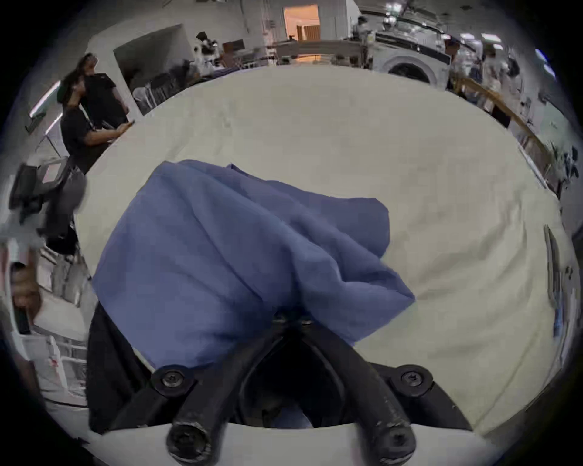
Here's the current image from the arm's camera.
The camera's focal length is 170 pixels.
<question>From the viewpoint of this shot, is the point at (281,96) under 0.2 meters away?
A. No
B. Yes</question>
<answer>A</answer>
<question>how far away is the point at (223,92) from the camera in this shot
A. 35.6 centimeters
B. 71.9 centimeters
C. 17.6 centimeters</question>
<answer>A</answer>
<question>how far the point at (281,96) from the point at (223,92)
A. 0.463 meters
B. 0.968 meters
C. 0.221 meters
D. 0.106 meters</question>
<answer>C</answer>
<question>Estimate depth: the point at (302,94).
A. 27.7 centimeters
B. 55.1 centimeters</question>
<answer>A</answer>
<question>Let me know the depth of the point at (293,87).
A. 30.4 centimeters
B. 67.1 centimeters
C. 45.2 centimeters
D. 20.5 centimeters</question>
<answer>A</answer>
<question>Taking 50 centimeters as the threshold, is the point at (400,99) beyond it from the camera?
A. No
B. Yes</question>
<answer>A</answer>
